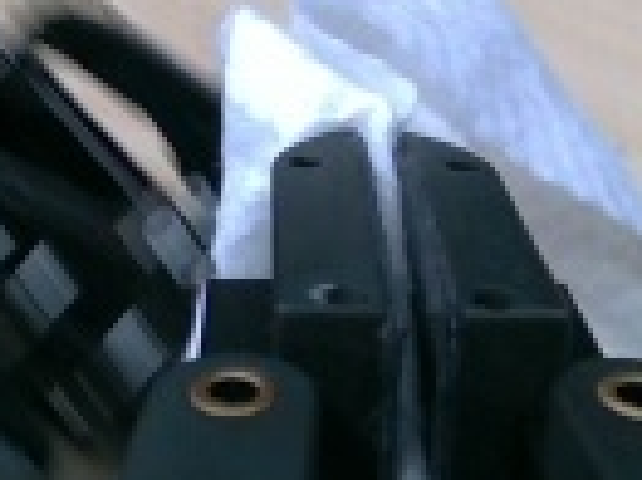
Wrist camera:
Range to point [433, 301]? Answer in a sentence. Along the camera's viewing axis, point [433, 301] is 82 mm out.
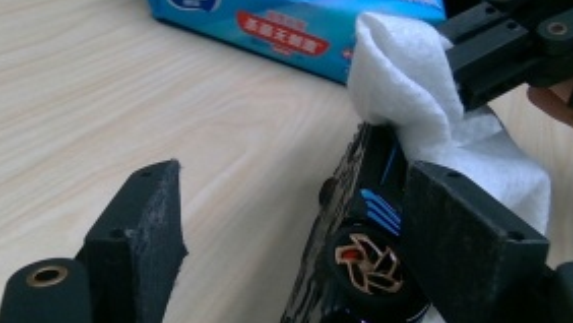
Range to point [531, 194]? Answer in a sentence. Along the camera's viewing axis, point [531, 194] is 140 mm out.
